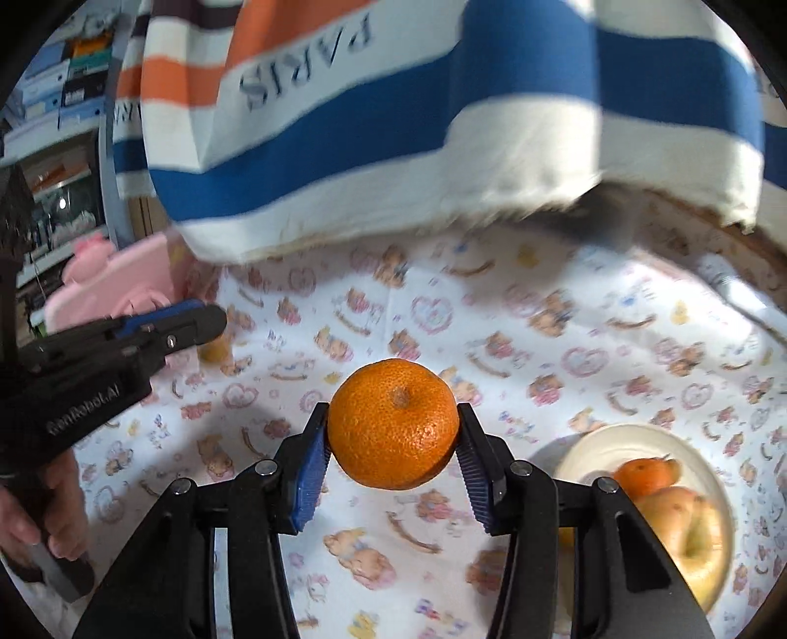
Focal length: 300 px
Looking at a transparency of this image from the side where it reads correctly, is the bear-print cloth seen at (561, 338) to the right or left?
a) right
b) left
a
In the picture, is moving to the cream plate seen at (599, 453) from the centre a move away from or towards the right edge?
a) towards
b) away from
a
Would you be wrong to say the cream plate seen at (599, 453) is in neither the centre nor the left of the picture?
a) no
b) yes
a
